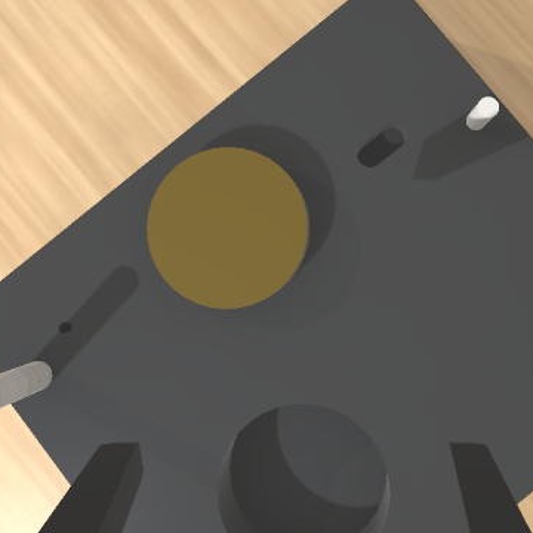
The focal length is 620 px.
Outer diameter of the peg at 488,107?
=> Approx. 0.006 m
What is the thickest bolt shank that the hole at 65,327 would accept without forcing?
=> Approx. 0.004 m
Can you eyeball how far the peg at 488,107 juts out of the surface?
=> Approx. 0.019 m
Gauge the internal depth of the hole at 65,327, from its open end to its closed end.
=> Approx. 0.008 m
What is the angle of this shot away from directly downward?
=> Approx. 9°
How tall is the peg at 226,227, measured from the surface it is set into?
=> Approx. 0.009 m
